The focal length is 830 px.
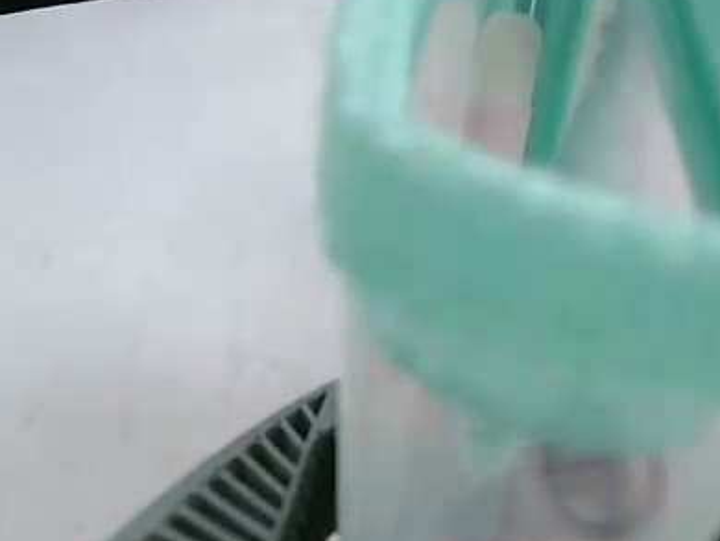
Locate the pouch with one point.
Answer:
[602, 242]

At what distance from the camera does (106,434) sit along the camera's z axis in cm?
28.1

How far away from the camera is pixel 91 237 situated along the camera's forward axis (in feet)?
1.124

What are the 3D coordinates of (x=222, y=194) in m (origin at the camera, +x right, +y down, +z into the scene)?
(-0.058, -0.032, 0.353)

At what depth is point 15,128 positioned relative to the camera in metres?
0.392

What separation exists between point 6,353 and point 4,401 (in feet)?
0.069

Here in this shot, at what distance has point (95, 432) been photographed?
0.924ft

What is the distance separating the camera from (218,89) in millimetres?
400

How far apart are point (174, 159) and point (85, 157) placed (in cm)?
4.0

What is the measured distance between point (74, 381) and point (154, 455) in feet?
0.147

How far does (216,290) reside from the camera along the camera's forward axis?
1.043ft

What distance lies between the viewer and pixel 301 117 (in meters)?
0.383

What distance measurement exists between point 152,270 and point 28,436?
2.99 inches

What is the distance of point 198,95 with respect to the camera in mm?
398

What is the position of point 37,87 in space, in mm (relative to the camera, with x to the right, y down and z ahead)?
(-156, -89, 412)

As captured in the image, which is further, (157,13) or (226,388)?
(157,13)

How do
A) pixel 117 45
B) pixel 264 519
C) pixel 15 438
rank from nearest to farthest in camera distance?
pixel 264 519, pixel 15 438, pixel 117 45

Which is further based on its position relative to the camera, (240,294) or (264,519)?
(240,294)
